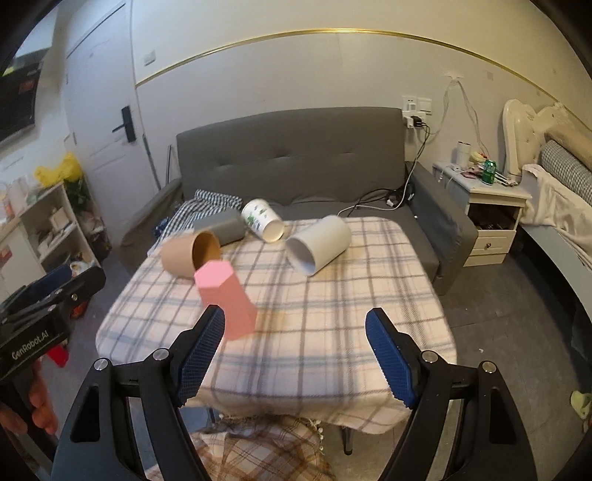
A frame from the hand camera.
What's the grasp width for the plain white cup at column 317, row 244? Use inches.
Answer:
Approximately 2.6 in
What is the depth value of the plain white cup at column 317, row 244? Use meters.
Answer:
Approximately 0.346 m
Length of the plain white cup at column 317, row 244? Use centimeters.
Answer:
Approximately 11.8 cm
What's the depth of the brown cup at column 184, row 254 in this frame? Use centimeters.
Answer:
Approximately 34.4 cm
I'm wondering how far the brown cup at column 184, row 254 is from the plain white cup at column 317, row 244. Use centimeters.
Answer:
Approximately 21.8 cm
